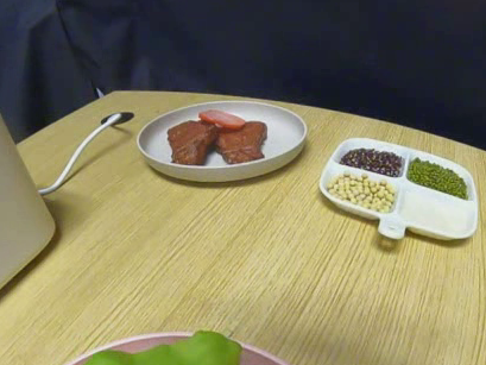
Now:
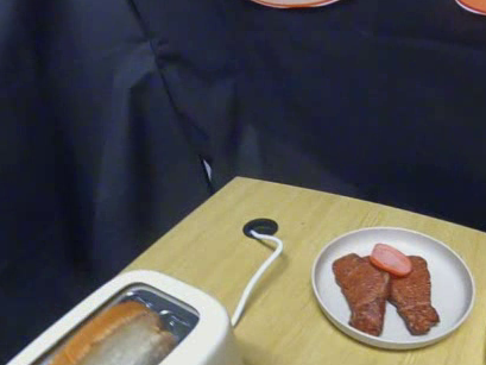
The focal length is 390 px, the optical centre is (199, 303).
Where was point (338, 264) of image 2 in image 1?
[173, 129]
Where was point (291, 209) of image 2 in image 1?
[152, 105]
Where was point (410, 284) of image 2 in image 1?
[240, 136]
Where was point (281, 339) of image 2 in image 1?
[101, 187]
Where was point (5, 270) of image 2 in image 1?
out of view
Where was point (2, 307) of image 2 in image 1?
out of view
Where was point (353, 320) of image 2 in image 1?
[171, 159]
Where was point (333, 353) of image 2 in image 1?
[148, 192]
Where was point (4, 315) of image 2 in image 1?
out of view
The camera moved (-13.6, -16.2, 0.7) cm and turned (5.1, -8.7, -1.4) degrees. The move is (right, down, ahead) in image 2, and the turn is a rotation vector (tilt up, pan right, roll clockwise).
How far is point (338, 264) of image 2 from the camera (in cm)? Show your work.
Same point in image 1: (173, 129)
Lens distortion: too large to triangulate
Depth by eye ≈ 48.2 cm
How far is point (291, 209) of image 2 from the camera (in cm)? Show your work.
Same point in image 1: (152, 105)
Lens distortion: too large to triangulate
Depth by eye ≈ 63.0 cm
